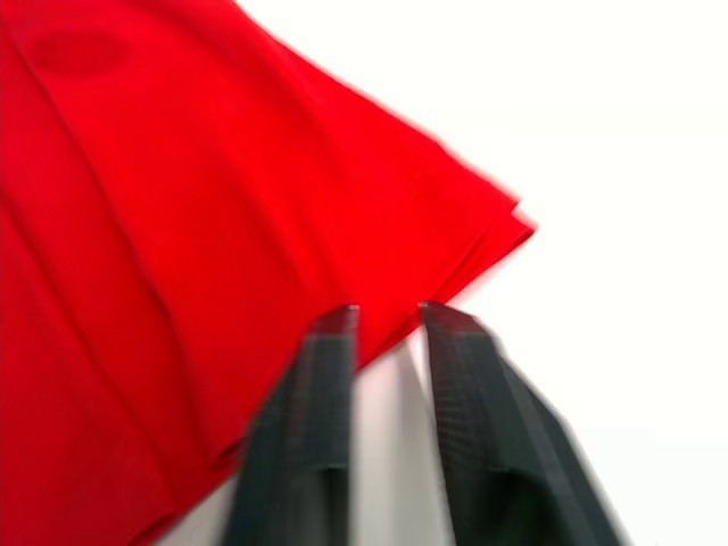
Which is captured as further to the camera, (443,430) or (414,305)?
(414,305)

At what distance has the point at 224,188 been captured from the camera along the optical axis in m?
0.134

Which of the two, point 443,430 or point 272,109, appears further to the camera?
point 272,109

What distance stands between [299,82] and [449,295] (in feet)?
0.323

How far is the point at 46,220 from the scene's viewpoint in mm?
127

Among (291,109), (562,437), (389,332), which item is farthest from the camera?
(291,109)

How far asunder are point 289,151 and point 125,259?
59 millimetres

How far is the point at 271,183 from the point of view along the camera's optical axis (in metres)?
0.136

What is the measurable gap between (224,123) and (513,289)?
11.0cm

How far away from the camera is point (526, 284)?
0.385 feet

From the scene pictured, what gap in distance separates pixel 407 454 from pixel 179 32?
17.9 centimetres

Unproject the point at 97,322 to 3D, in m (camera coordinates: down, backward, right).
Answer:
(0.013, -0.112, -0.068)

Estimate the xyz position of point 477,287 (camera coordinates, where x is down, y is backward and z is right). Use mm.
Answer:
(5, -119, 30)

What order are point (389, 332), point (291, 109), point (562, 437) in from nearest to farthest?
point (562, 437)
point (389, 332)
point (291, 109)

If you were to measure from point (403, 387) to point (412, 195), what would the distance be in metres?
0.058

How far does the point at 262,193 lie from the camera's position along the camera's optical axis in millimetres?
132

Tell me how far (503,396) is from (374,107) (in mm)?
118

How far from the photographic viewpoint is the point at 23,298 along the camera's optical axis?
115 millimetres

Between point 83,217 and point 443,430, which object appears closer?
point 443,430

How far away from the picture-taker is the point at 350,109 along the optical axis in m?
0.154

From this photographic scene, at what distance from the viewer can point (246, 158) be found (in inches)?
5.59

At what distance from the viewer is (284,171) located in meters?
0.139

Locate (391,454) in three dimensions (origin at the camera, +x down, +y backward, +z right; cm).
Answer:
(4.0, -9.6, 0.6)
